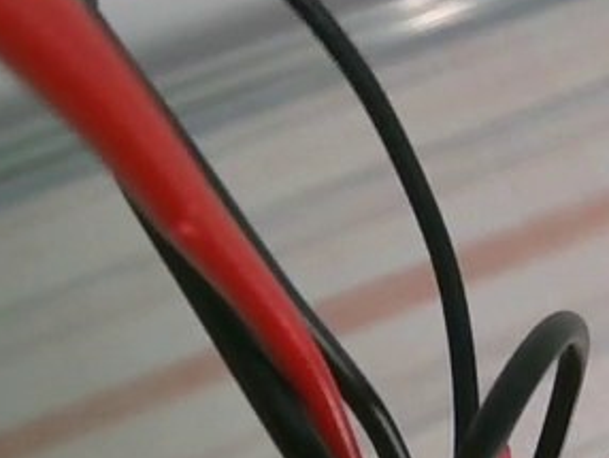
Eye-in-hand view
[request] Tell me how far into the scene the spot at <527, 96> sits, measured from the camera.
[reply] Roughly 812 mm from the viewpoint.
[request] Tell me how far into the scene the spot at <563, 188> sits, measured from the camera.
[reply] Roughly 779 mm from the viewpoint.
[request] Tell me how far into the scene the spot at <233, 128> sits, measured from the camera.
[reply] Roughly 825 mm from the viewpoint.
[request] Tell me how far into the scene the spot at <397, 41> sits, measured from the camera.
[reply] Roughly 841 mm from the viewpoint.
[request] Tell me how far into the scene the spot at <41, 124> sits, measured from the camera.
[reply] Roughly 827 mm from the viewpoint.
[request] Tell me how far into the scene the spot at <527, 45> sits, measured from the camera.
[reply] Roughly 829 mm from the viewpoint.
